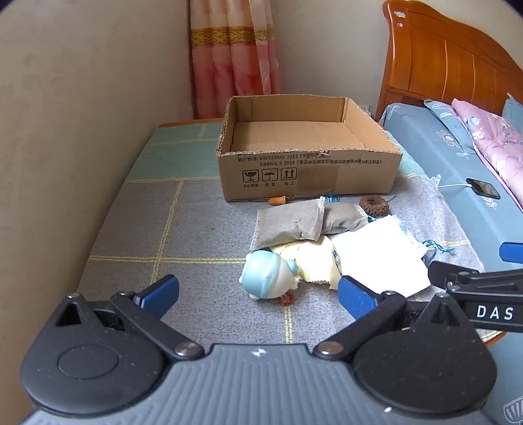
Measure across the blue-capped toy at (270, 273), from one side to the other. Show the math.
Actual size ≈ 4.3 cm
Edge pixels: (263, 298), (277, 254)
Size in pixels = sqrt((277 - 263)^2 + (298 - 254)^2) = 46 px
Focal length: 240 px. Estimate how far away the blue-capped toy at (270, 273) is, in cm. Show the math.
Distance = focal length * actual size / size in pixels = 240 * 4.3 / 46 = 22.4 cm
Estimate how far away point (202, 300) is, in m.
0.238
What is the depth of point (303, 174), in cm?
30.6
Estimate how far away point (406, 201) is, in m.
0.332
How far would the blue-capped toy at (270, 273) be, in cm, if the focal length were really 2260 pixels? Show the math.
Distance = focal length * actual size / size in pixels = 2260 * 4.3 / 46 = 211.3 cm
